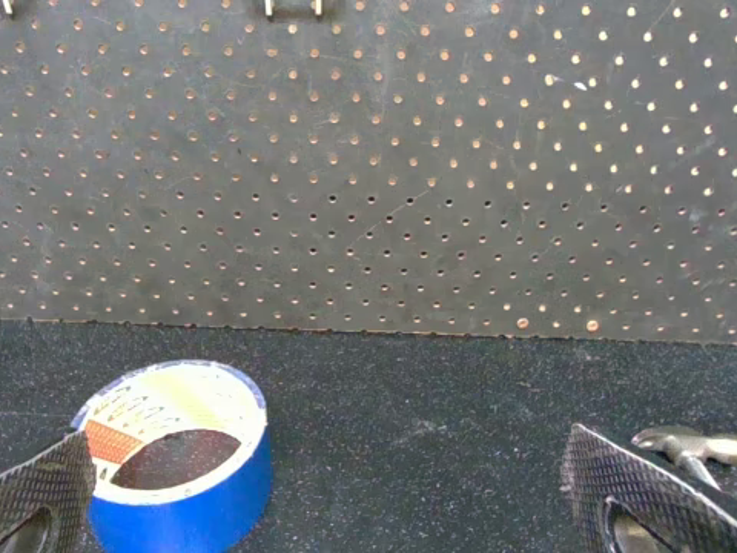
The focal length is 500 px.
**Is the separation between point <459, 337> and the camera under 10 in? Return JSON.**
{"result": false}

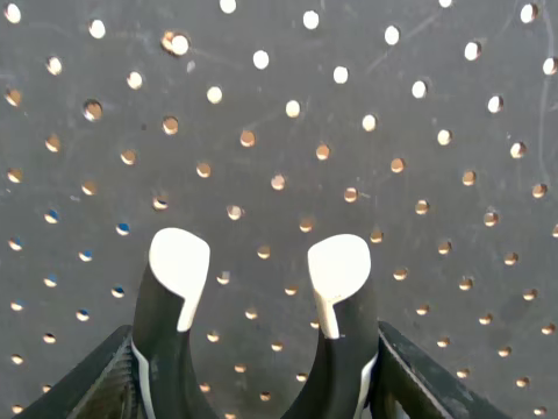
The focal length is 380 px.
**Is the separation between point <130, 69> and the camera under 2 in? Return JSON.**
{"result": false}

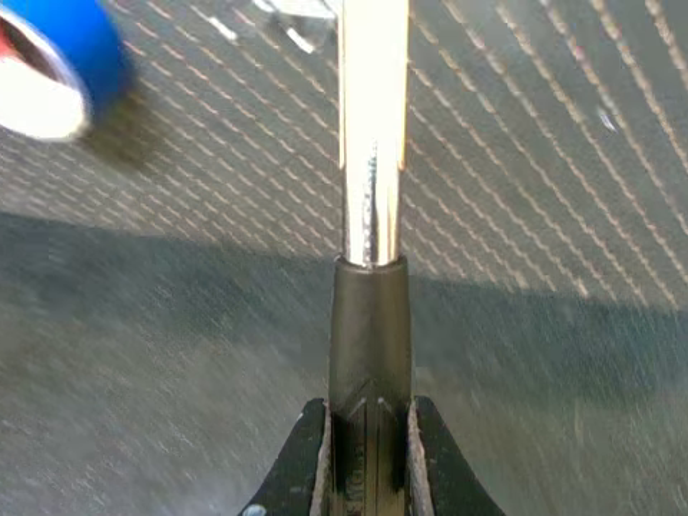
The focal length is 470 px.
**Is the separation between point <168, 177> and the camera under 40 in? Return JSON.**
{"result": true}

